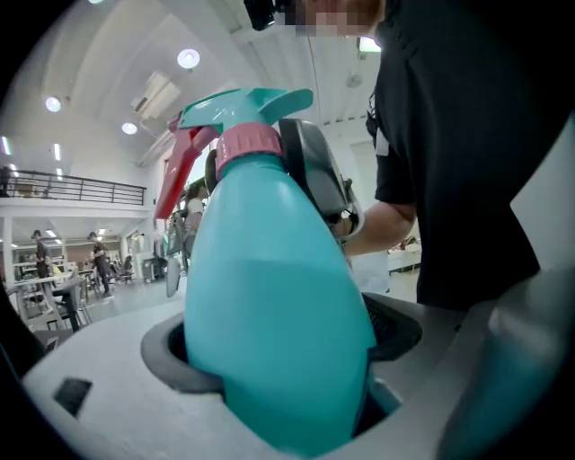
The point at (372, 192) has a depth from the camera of 212cm.
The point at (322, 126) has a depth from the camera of 216cm.
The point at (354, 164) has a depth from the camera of 214cm.
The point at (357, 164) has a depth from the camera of 215cm.
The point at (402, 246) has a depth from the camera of 202cm.
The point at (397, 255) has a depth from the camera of 199cm.
